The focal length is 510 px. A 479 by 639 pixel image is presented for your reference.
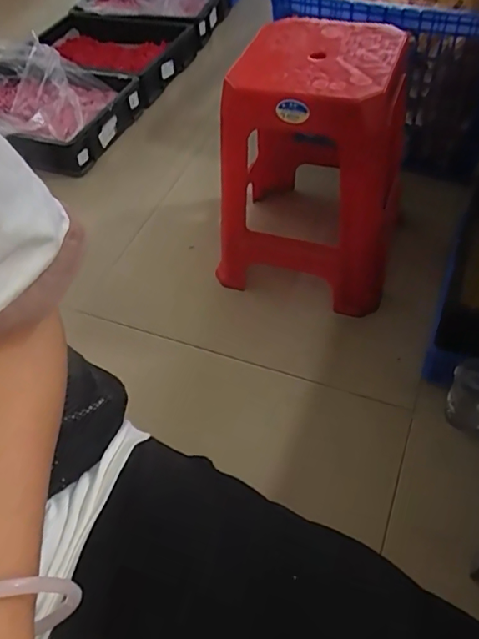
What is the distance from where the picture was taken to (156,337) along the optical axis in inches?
47.43

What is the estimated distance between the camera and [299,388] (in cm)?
111.2

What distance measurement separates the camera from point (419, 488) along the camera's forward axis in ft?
3.297

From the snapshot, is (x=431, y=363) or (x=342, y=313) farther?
(x=342, y=313)

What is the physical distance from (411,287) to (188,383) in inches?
22.53

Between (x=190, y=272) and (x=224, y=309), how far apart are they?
15.5 centimetres

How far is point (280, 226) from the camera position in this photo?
1500 mm

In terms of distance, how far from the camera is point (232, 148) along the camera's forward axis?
1036mm

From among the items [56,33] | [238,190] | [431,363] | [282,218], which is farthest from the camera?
[56,33]

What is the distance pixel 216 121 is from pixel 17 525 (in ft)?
5.822

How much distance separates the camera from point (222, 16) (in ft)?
6.994

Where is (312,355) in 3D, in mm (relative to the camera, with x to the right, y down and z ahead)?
(179, 89, 1253)

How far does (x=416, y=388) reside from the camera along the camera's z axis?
1061mm

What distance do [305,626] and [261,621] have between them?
0.027 meters

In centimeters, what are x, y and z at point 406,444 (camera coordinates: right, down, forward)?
(33.1, 24.7, 101.5)

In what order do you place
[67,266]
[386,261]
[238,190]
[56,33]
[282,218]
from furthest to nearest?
[56,33] → [282,218] → [386,261] → [238,190] → [67,266]

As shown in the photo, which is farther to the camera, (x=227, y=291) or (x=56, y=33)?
(x=56, y=33)

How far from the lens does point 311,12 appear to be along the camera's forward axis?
1.266m

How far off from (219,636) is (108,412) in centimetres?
16.3

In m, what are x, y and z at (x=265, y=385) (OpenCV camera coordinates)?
(0.058, 0.147, 1.136)

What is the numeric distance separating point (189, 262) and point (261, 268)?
277 millimetres

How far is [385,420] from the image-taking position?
1.037 meters
